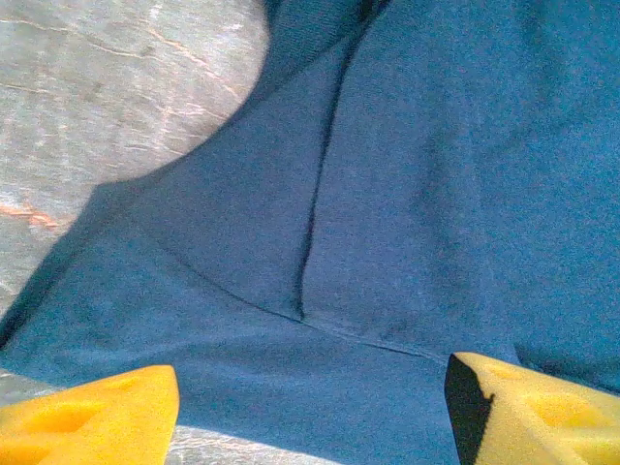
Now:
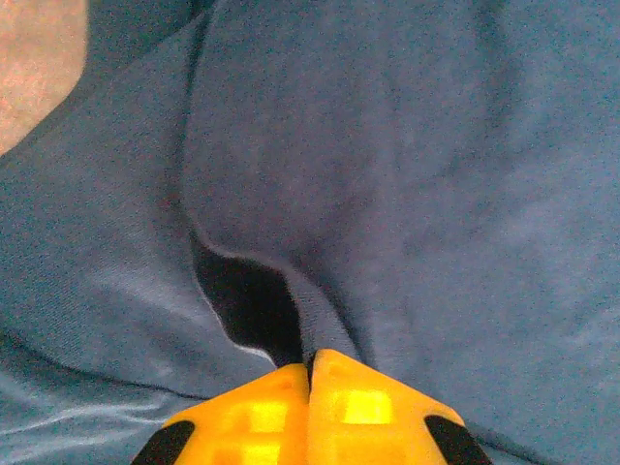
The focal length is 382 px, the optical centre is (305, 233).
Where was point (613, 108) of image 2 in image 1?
out of view
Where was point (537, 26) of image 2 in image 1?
[600, 52]
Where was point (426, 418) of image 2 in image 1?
on the gripper
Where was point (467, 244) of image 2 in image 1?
[553, 214]
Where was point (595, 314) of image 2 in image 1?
out of view
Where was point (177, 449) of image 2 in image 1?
on the gripper
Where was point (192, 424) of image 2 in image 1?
on the gripper
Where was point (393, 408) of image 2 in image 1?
on the gripper
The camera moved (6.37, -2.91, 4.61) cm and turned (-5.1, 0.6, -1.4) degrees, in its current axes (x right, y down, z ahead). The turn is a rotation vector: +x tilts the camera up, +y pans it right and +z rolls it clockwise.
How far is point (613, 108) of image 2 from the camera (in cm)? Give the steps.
Same point in image 1: out of view, so can't triangulate
Depth ≈ 14.8 cm
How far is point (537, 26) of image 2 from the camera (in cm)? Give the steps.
Same point in image 1: (600, 52)
Lens distortion: small
Without the rotation = (600, 52) rotated by (5.1, -0.6, 1.4) degrees = (612, 18)
Shift in x = 612 − 537 = 75 px
Pixels from centre = 612 − 305 = 307 px
Depth = (focal length × move right − pixels from centre × move ahead) / shift = (382 × 6.37 − 307 × 4.61) / 75 = (2433.34 − 1415.27) / 75 = 1018.07 / 75 = 13.6 cm
